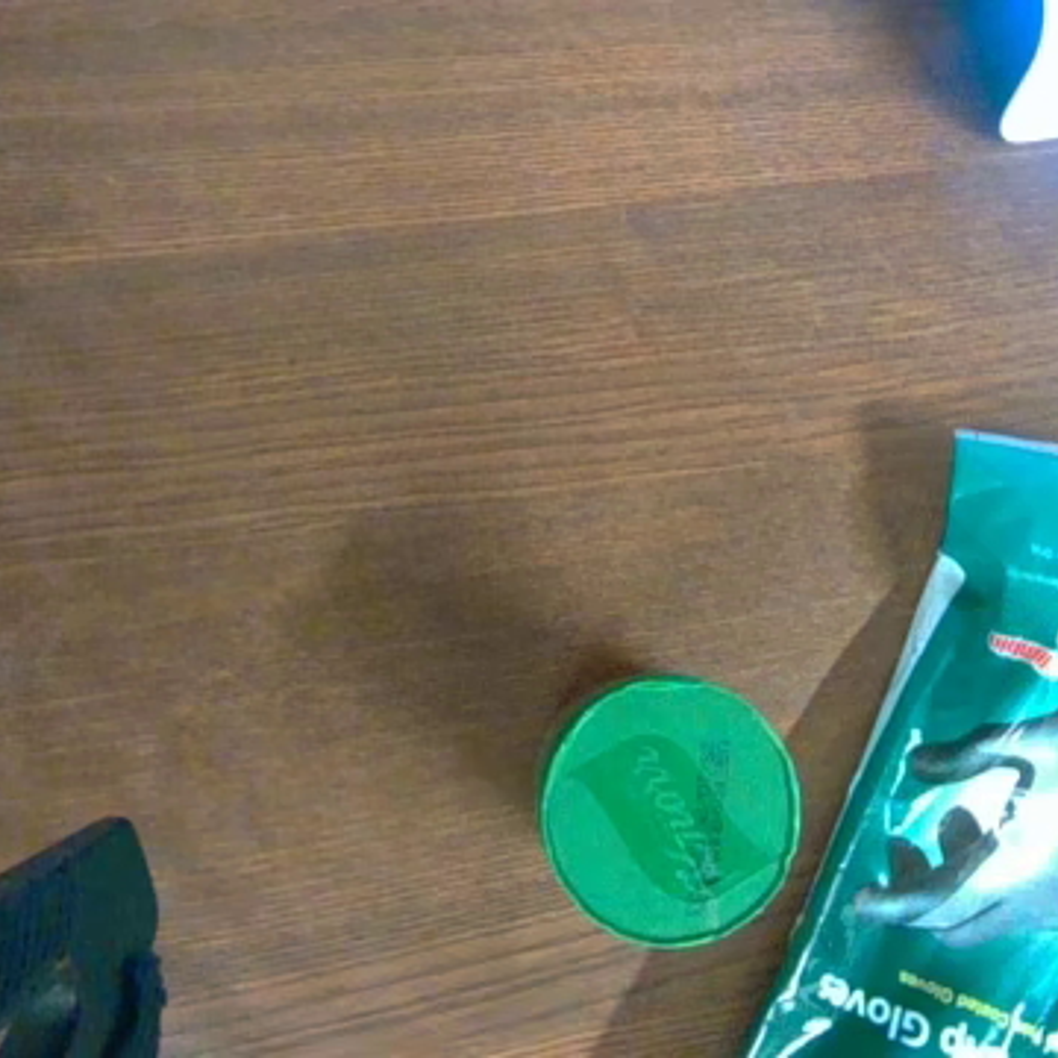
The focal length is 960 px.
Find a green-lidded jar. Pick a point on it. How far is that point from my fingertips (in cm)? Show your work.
Where the fingertips would meet: at (618, 869), depth ≈ 9.5 cm
Green-lidded jar: at (668, 768), depth ≈ 24.4 cm
Ahead = object depth − fingertip depth = 24.4 − 9.5 = 14.9 cm
Right of the fingertips ≈ 1.1 cm
Down from the fingertips ≈ 2.7 cm
Total distance = √(ahead² + right² + down²) = √(14.9² + 1.1² + 2.7²) = 15.2 cm
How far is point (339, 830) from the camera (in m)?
0.307
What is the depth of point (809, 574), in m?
0.338
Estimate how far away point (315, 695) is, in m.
0.314
